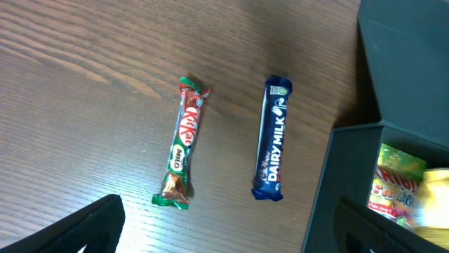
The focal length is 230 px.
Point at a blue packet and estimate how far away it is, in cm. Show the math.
Pixel: (265, 190)
Edges: (266, 199), (277, 76)
Apparent size = sqrt((277 - 266)^2 + (199 - 76)^2) = 123 px
Real size: about 14.1 cm
Distance from the camera = focal length * real size / apparent size = 230 * 14.1 / 123 = 26.4 cm
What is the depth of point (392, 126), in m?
0.218
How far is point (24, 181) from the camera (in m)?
0.241
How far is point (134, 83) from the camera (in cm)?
26.5
